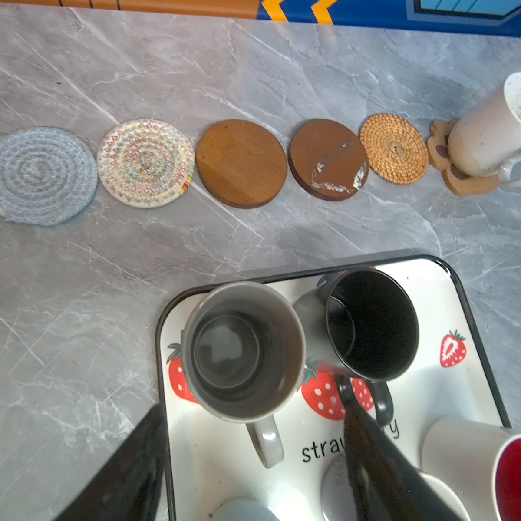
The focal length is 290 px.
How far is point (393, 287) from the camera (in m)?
0.246
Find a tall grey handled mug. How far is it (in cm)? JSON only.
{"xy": [242, 355], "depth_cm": 28.9}
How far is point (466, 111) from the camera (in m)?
0.477
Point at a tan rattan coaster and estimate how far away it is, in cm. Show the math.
Location: (390, 138)
Edge pixels: (382, 114), (408, 183)
Apparent size = sqrt((408 - 382)^2 + (183 - 114)^2) = 74 px
Real size ≈ 10.6 cm
Distance from the camera = focal length * real size / apparent size = 290 * 10.6 / 74 = 41.5 cm
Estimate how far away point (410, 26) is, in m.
0.533
